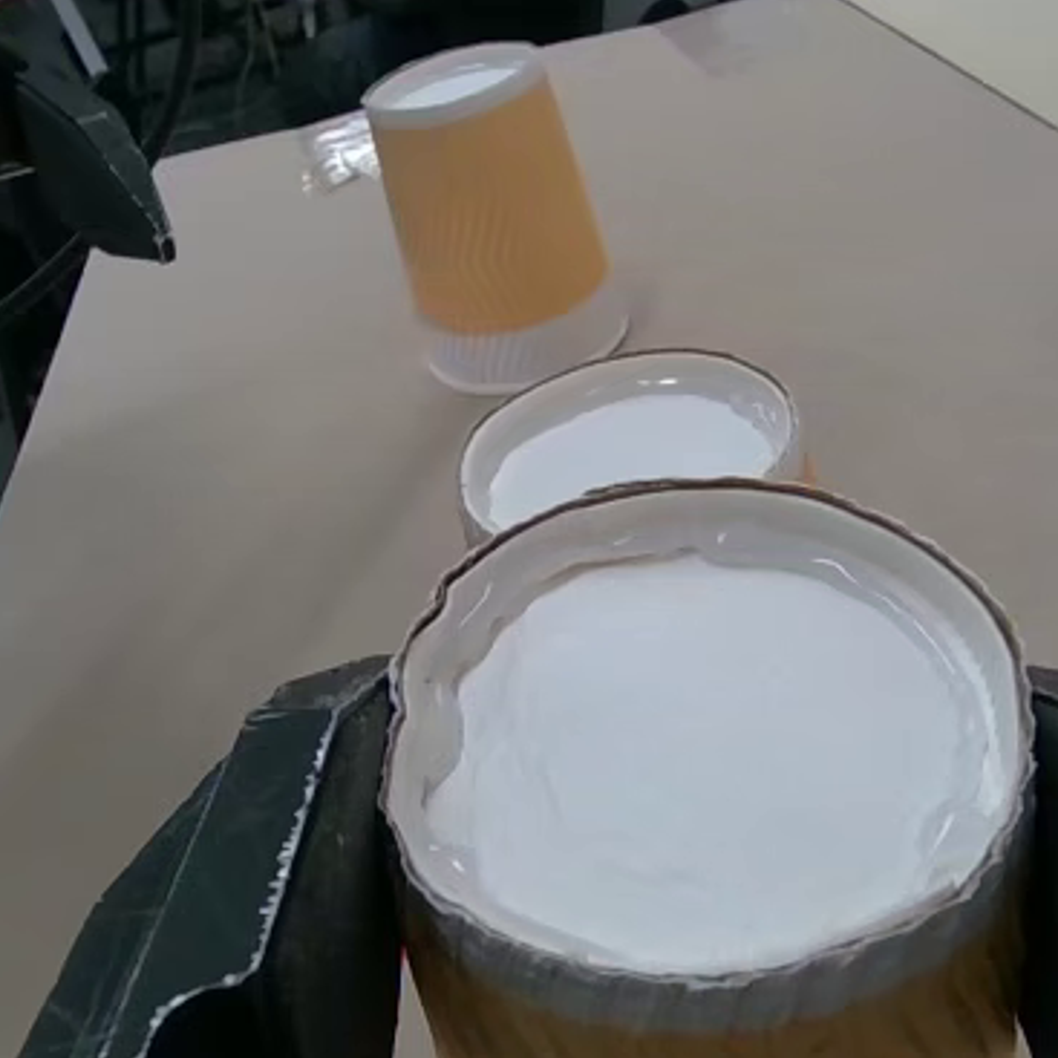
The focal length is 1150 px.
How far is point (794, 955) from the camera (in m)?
0.069
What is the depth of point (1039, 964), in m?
0.085
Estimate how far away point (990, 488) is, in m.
0.268
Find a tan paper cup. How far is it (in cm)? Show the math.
Pixel: (707, 779)
Endpoints: (389, 821), (1023, 839)
Span in the image = √((1023 - 389)² + (839 - 821)²) = 634 px
Physical span ≈ 4.5 cm
Distance = focal length · physical span / span in the image = 1150 · 4.5 / 634 = 8.2 cm
